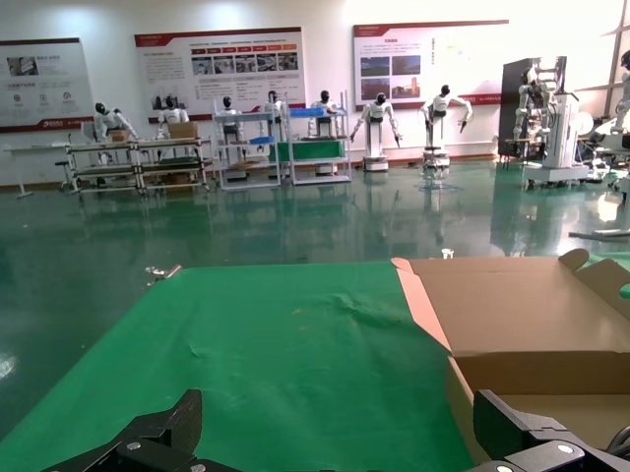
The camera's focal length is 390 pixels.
The depth at the spot at pixel (294,135) is 5.51 m.
Measured from the camera, the spot at pixel (186,355) sits behind the spot at pixel (384,433) by 0.15 m.
The distance between the lens and the spot at pixel (172,56) is 5.48 m.
From the viewpoint of this photo, the spot at pixel (82,154) is 5.47 m away.
